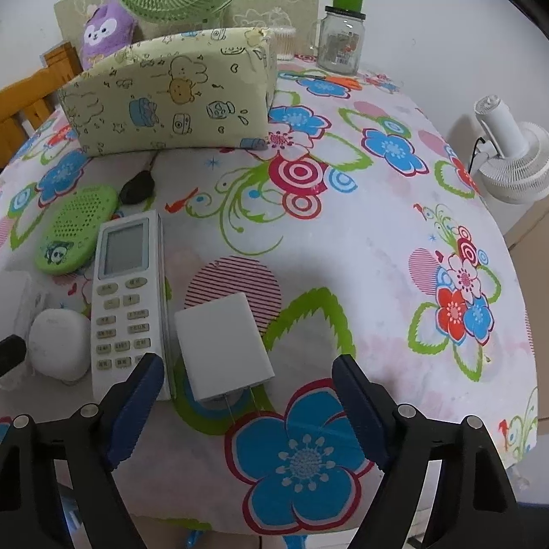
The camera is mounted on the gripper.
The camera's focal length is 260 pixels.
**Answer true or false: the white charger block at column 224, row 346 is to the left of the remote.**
False

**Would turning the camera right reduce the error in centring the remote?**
No

